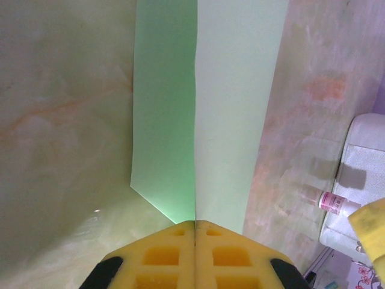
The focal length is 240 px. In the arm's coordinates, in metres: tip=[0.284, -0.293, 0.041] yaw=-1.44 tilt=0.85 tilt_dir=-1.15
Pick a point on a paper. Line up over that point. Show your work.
Paper: at (234, 108)
Where the gripper would land: (168, 203)
Offset right in the image ≈ 0.059 m
Offset up in the image ≈ 0.036 m
Image right, in the arm's axes = (cos(yaw), sin(yaw)) = (cos(-1.44), sin(-1.44)) = (0.130, -0.991)
Image up, in the arm's axes = (-sin(yaw), cos(yaw)) = (0.991, 0.130)
Move = offset right × image right + offset up × image up = 0.059 × (0.130, -0.991) + 0.036 × (0.991, 0.130) = (0.043, -0.054) m
Goal = tip + move = (0.284, -0.293) + (0.043, -0.054) = (0.327, -0.347) m
Length of the move = √(0.043² + (-0.054)²) = 0.069 m
Lined up already (within 0.02 m)? 0.069 ≥ 0.02, so no
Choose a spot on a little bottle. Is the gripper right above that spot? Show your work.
Little bottle: at (334, 203)
Where the gripper would land: (168, 203)
Offset right in the image ≈ 0.312 m
Offset up in the image ≈ -0.129 m
Image right, in the arm's axes = (cos(yaw), sin(yaw)) = (cos(-1.44), sin(-1.44)) = (0.130, -0.991)
Image up, in the arm's axes = (-sin(yaw), cos(yaw)) = (0.991, 0.130)
Move = offset right × image right + offset up × image up = 0.312 × (0.130, -0.991) + (-0.129) × (0.991, 0.130) = (-0.087, -0.326) m
Goal = tip + move = (0.284, -0.293) + (-0.087, -0.326) = (0.197, -0.619) m
Length of the move = √((-0.087)² + (-0.326)²) = 0.337 m
Lined up (within 0.02 m)? 0.337 ≥ 0.02, so no
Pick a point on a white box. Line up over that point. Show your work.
White box: at (361, 181)
Where the gripper would land: (168, 203)
Offset right in the image ≈ 0.379 m
Offset up in the image ≈ -0.110 m (measured parallel to the ground, though from here the point appears above the landing spot)
Image right, in the arm's axes = (cos(yaw), sin(yaw)) = (cos(-1.44), sin(-1.44)) = (0.130, -0.991)
Image up, in the arm's axes = (-sin(yaw), cos(yaw)) = (0.991, 0.130)
Move = offset right × image right + offset up × image up = 0.379 × (0.130, -0.991) + (-0.110) × (0.991, 0.130) = (-0.060, -0.390) m
Goal = tip + move = (0.284, -0.293) + (-0.060, -0.390) = (0.224, -0.683) m
Length of the move = √((-0.060)² + (-0.390)²) = 0.395 m
Lined up already (within 0.02 m)? 0.395 ≥ 0.02, so no
